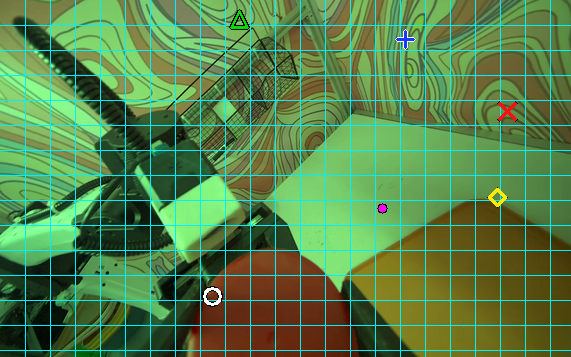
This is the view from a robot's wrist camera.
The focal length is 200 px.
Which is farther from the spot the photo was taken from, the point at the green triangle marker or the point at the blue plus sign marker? point at the green triangle marker
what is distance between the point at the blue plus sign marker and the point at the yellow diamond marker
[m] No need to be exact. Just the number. 0.39
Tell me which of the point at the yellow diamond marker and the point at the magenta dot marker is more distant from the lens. point at the magenta dot marker
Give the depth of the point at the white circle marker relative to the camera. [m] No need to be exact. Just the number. 0.08
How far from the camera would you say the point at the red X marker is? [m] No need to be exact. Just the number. 0.42
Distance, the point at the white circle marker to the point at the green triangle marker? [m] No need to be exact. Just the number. 0.71
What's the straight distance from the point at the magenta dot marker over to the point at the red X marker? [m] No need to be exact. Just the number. 0.31
